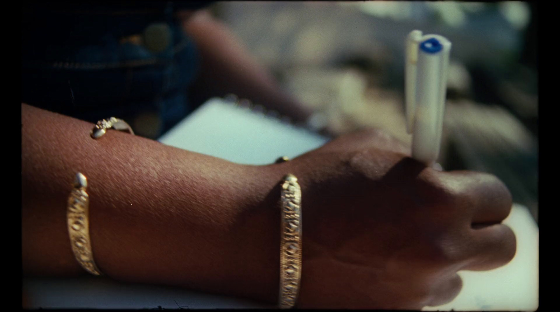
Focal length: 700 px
- Depth reading at the white pen at (426,93), in cm? Number only.
= 25.0
- Depth reading at the gold jewelry at (291,242), in cm? Number only.
= 25.4
- Depth reading at the pen clip at (411,76), in cm? Number only.
= 25.3
- Depth reading at the surface at (189,212), in cm? Number only.
= 25.5
- Depth reading at the surface at (408,220), in cm? Number only.
= 25.3
